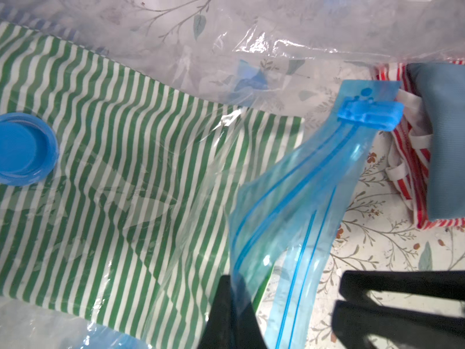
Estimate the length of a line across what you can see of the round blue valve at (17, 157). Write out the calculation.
Real size ≈ 5.5 cm
Opposite edges: (14, 113), (19, 186)
Apparent size = √((19 − 14)² + (186 − 113)²) = 73 px
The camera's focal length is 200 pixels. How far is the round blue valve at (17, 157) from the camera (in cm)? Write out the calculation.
Distance from the camera = focal length × real size / apparent size = 200 × 5.5 / 73 = 15.1 cm
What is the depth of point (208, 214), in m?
0.189
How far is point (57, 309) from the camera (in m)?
0.164
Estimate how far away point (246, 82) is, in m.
0.219
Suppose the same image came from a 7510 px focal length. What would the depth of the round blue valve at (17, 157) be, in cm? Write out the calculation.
Distance from the camera = focal length × real size / apparent size = 7510 × 5.5 / 73 = 565.8 cm
